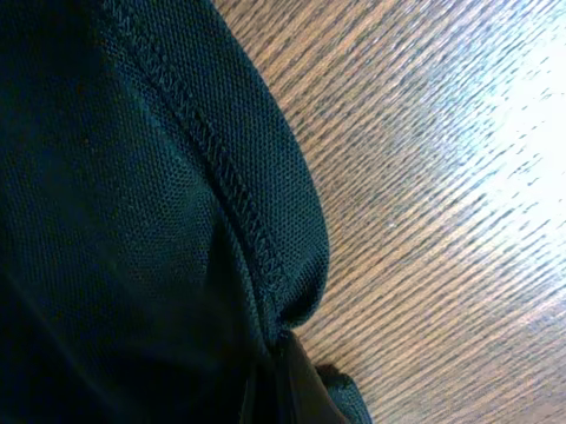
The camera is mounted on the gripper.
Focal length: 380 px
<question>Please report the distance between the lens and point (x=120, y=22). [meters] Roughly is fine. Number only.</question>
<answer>0.07</answer>
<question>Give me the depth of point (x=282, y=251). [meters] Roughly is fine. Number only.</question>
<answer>0.09</answer>
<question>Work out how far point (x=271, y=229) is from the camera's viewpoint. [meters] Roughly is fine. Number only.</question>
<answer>0.08</answer>
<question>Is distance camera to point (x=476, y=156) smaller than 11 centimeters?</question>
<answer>yes</answer>
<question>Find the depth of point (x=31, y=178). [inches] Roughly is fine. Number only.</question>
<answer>3</answer>
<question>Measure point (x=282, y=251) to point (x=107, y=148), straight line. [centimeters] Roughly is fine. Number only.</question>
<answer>4</answer>
